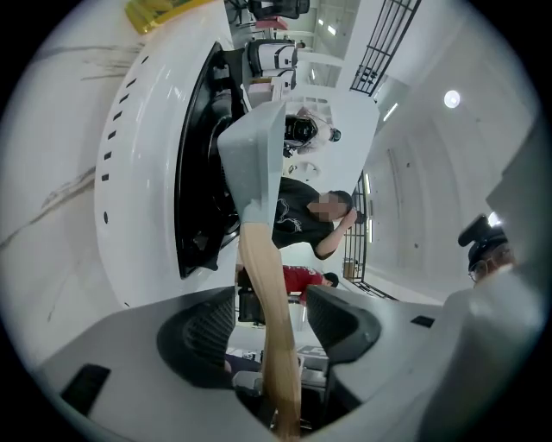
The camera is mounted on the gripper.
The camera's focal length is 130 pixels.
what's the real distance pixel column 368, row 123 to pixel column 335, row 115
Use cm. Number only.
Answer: 79.0
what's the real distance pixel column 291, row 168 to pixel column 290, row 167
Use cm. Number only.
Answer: 4.2
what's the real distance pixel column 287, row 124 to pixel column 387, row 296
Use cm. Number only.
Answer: 411.6
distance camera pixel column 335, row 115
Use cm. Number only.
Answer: 201.5
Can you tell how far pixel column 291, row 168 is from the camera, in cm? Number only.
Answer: 217.3
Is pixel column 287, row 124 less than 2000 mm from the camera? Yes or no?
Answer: yes
